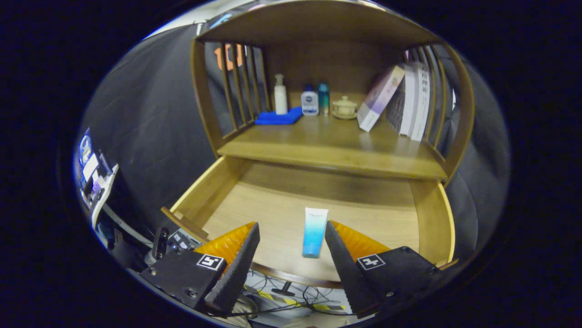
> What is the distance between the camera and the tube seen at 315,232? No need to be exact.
Approx. 23 cm
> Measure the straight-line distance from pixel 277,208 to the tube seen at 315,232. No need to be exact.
Approx. 12 cm
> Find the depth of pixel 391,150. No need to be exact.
Approx. 26 cm
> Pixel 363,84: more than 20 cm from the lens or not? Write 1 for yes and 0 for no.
1
